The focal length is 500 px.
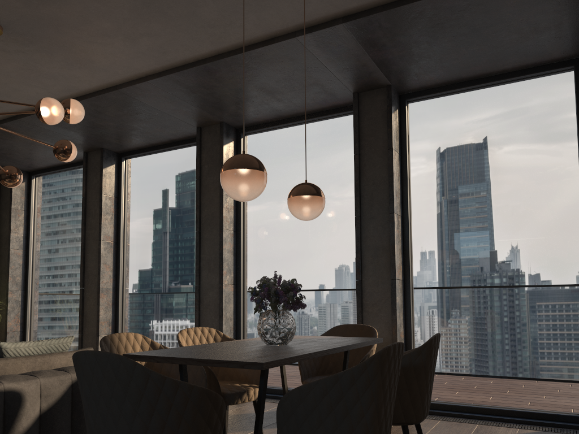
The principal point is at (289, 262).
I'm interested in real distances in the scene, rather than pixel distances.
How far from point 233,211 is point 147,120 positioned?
1364mm

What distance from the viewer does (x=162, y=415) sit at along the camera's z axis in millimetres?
1758

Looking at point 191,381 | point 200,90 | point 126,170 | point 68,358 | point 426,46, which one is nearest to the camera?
point 191,381

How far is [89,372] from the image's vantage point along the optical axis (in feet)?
5.93

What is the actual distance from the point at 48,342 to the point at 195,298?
7.68 feet

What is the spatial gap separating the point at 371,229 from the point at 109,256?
3.60m

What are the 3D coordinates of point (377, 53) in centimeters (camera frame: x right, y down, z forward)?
(71, -169, 405)

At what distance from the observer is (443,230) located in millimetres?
4598

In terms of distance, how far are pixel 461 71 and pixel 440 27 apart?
2.63ft

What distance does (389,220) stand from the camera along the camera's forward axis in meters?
4.54

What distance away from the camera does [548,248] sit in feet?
13.7

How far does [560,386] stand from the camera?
4.06 meters

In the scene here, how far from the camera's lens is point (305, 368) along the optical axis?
3.57m

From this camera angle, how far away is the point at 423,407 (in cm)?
252

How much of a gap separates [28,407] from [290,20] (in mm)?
3084

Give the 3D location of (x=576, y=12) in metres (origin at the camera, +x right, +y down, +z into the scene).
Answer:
(2.00, -1.75, 3.49)

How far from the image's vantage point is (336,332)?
12.6 feet

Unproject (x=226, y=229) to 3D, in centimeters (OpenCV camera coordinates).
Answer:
(-70, -36, 551)

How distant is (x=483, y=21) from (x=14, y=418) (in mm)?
3974

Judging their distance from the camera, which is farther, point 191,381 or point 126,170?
point 126,170

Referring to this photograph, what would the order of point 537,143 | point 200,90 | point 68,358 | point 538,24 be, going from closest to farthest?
point 68,358, point 538,24, point 537,143, point 200,90

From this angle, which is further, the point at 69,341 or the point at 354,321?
the point at 354,321

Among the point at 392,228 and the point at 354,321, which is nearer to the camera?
the point at 392,228
